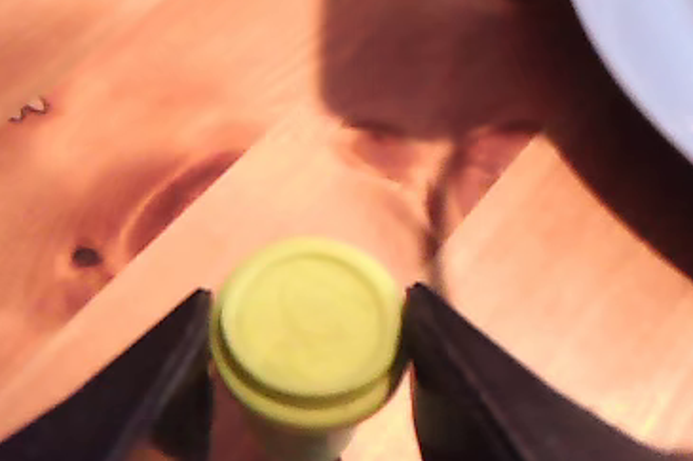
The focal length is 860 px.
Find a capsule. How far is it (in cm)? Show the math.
Location: (308, 329)
Edges: (230, 274), (381, 407)
Span in pixels = √((381 - 230)² + (407 - 274)²) = 201 px
Actual span ≈ 2.8 cm
Depth = focal length × actual span / span in pixels = 860 × 2.8 / 201 = 12.0 cm
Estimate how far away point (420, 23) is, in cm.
22.1
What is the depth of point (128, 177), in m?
0.192
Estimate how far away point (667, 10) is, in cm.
20.6
